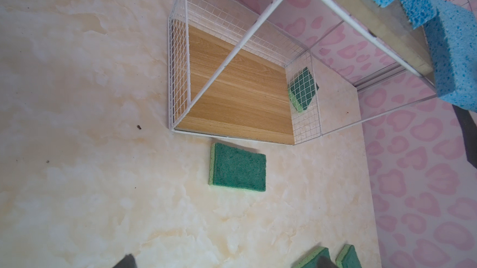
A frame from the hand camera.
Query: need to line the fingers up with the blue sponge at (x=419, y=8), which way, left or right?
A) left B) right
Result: B)
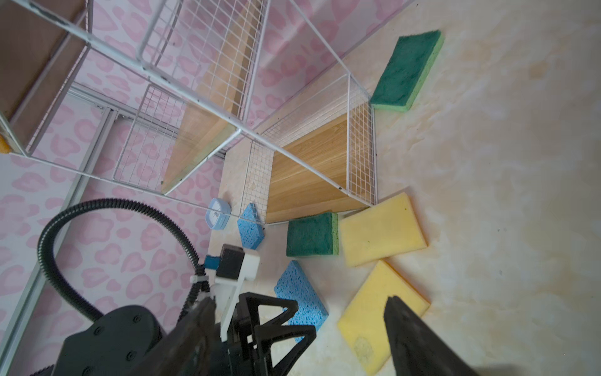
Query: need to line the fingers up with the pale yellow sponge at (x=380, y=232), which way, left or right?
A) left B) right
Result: B)
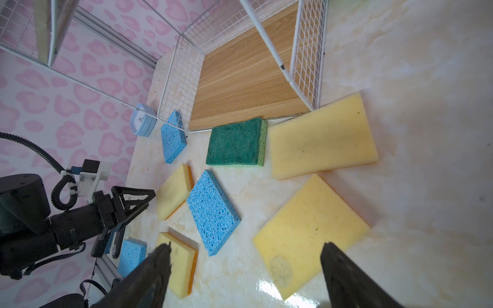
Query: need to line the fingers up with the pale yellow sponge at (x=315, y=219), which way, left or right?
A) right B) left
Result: A)
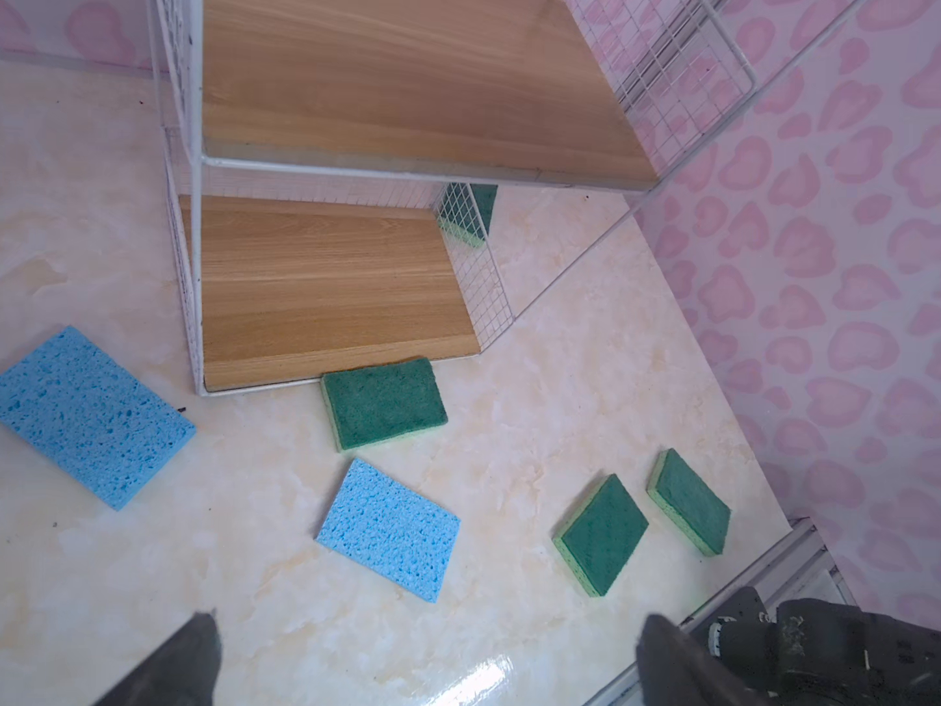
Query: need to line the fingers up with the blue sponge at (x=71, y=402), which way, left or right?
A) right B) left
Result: B)
